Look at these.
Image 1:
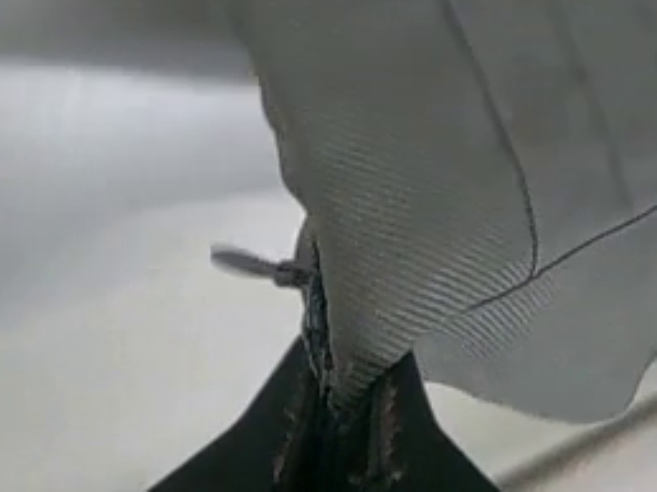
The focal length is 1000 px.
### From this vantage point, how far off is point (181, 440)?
279 millimeters

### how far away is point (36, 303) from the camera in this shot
226 millimeters

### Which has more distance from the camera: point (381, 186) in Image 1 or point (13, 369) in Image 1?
point (13, 369) in Image 1

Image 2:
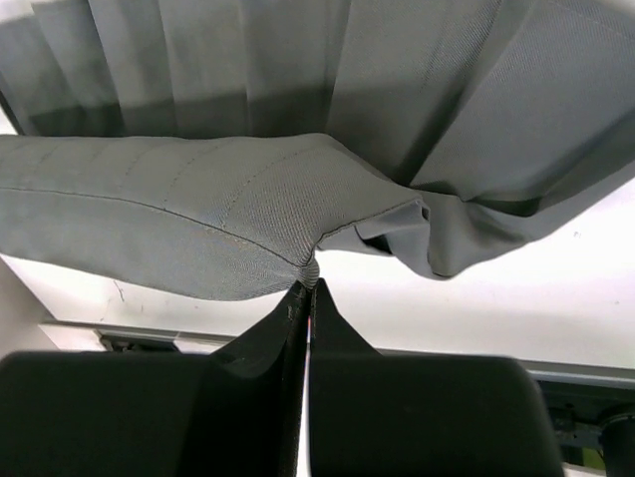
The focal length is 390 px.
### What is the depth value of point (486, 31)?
188 millimeters

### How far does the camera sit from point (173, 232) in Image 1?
239 millimeters

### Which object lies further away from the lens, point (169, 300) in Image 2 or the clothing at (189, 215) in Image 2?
point (169, 300) in Image 2

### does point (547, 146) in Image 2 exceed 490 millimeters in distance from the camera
no

